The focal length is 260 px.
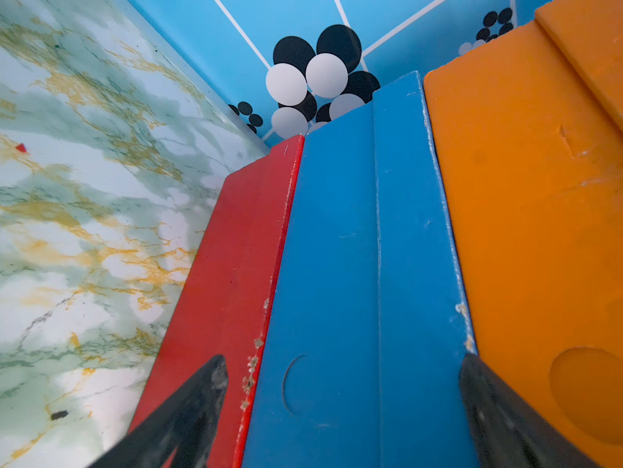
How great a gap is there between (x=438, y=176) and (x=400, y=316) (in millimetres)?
76

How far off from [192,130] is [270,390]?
0.271 meters

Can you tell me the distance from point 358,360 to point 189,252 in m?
0.209

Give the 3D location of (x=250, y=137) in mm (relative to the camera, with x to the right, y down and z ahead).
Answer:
(-88, -135, 393)

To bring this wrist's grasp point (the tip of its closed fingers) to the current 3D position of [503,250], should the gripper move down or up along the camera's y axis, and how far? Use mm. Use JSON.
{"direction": "up", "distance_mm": 38}

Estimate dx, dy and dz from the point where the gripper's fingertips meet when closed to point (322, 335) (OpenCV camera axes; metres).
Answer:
(-0.004, 0.006, 0.048)

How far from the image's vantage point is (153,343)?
23.5 cm

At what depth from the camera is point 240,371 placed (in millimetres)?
167

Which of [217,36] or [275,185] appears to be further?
[217,36]

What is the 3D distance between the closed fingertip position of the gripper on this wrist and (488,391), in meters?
0.048

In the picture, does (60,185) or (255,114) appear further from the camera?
(255,114)

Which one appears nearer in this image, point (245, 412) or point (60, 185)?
point (245, 412)

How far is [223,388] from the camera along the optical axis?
0.103 m

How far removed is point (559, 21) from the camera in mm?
136

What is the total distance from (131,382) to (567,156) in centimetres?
30.7

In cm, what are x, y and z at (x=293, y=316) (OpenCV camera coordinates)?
(-0.9, 4.6, 16.3)

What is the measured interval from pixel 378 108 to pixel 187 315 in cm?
22.5

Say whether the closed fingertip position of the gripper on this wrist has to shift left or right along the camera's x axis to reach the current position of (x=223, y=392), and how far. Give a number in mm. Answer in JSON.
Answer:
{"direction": "left", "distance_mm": 42}

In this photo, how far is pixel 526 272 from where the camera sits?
10.0cm

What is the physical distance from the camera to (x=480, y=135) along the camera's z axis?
139 millimetres

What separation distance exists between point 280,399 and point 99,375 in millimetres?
144

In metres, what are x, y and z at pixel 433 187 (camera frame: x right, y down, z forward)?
(0.068, -0.025, 0.138)

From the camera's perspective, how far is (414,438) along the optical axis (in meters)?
0.097

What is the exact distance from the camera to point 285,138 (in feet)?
1.386

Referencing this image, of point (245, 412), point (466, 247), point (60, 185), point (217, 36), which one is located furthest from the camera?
point (217, 36)

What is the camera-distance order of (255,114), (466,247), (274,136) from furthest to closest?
1. (274,136)
2. (255,114)
3. (466,247)

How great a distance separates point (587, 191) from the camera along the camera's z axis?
97 mm
